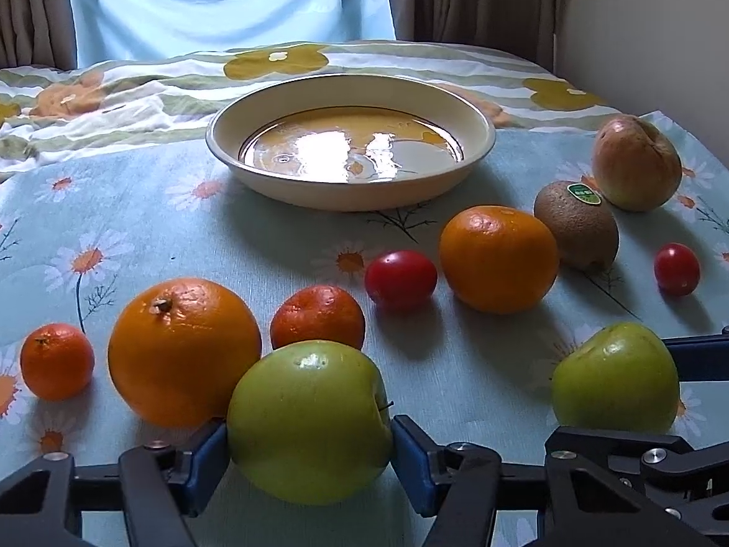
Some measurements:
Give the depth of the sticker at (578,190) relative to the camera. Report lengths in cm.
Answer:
The camera is 22.3 centimeters from the sticker at (578,190).
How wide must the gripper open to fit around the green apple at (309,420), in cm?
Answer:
Looks like 4.7 centimeters.
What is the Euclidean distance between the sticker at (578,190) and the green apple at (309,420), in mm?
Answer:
Straight line: 208 millimeters.
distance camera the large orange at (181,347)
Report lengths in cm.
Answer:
Its depth is about 15.3 centimeters.
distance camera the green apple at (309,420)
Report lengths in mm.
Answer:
Depth: 122 millimeters.
